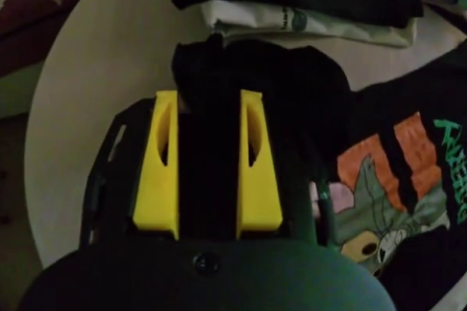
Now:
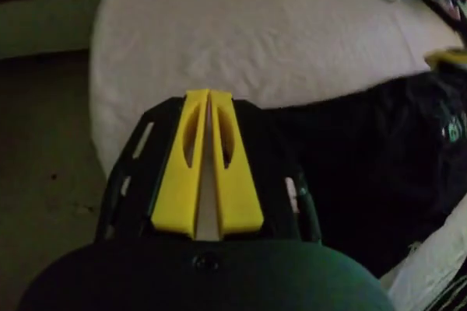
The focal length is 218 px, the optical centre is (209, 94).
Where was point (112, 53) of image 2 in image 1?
[45, 222]
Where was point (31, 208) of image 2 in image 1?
hidden
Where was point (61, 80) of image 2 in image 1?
hidden
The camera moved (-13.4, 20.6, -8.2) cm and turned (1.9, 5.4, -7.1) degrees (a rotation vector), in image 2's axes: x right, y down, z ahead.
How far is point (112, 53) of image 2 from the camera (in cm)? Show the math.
Match in image 1: (45, 222)
Lens distortion: too large to triangulate
Depth by eye ≈ 27.1 cm
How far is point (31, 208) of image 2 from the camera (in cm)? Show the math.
Match in image 1: hidden, so can't triangulate
Depth by eye ≈ 86.1 cm
